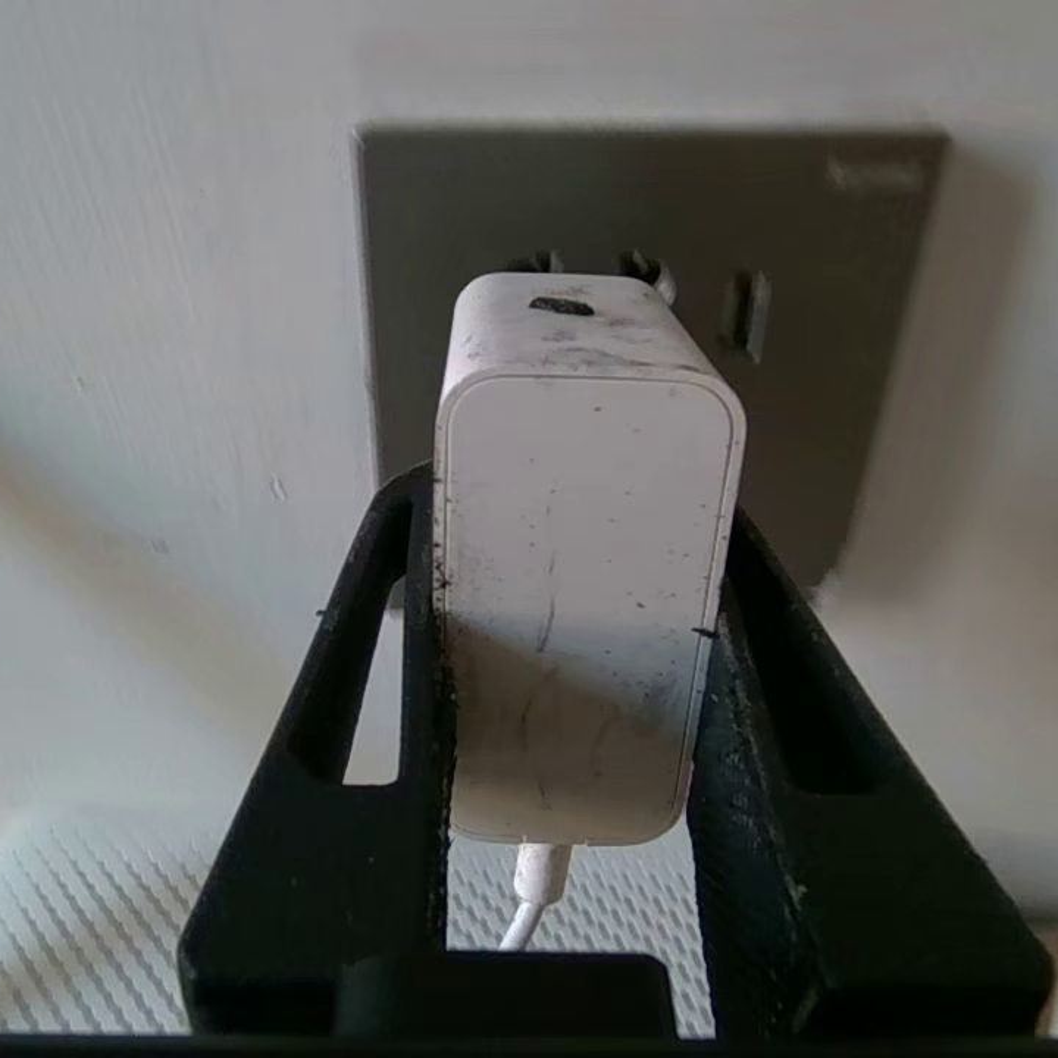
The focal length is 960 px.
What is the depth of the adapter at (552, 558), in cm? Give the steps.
True span ≈ 2.9 cm
Edge pixels: (434, 553), (723, 566)
Span in the image = √((723 - 434)² + (566 - 553)²) = 289 px
Distance = focal length · true span / span in the image = 960 · 2.9 / 289 = 9.6 cm
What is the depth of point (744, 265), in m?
0.150
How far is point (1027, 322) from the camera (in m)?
0.166
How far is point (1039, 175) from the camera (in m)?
0.153
